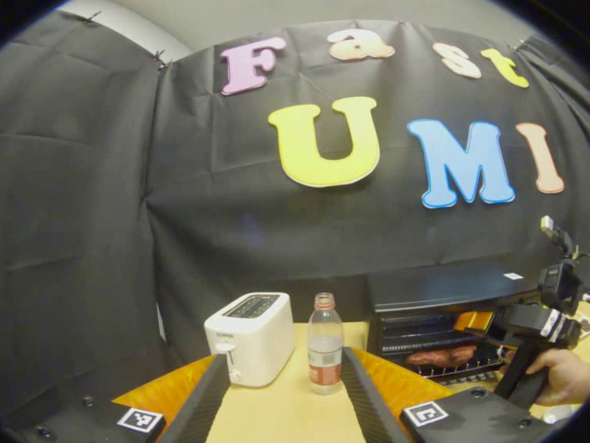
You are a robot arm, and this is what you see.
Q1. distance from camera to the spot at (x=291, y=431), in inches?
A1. roughly 9.8 in

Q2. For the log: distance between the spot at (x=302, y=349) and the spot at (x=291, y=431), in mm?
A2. roughly 286 mm

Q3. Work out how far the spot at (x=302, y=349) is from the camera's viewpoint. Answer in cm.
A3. roughly 53.4 cm

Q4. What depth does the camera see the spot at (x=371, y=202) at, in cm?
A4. roughly 67.3 cm

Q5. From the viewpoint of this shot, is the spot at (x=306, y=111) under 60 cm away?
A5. nope

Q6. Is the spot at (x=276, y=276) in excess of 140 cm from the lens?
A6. nope

